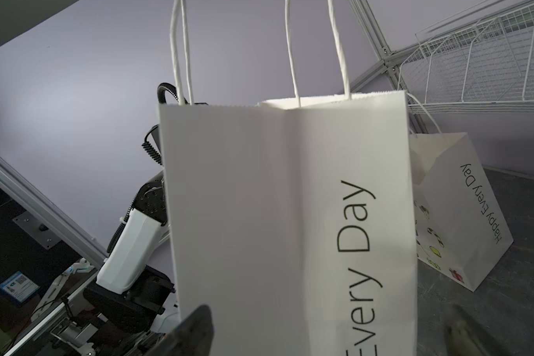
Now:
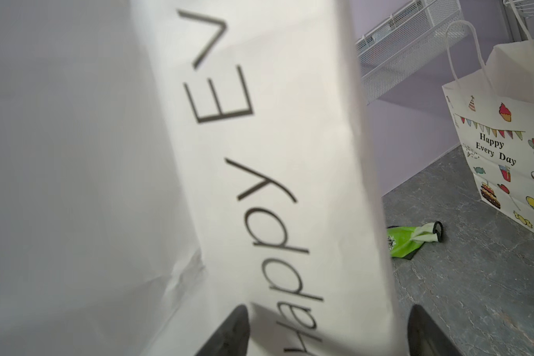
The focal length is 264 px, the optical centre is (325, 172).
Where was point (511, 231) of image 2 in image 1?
[427, 274]
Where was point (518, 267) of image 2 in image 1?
[435, 304]
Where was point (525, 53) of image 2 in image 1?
[413, 141]
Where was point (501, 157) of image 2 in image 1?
hidden
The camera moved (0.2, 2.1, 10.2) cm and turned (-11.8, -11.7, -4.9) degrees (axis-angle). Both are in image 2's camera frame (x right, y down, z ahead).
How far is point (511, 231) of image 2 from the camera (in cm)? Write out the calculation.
Match in image 1: (427, 274)
Lens distortion: small, but non-square pixels can throw off triangulation
Depth ≈ 49.9 cm
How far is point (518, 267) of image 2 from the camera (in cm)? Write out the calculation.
Match in image 1: (435, 304)
Lens distortion: small, but non-square pixels can throw off triangulation
Depth ≈ 44.5 cm
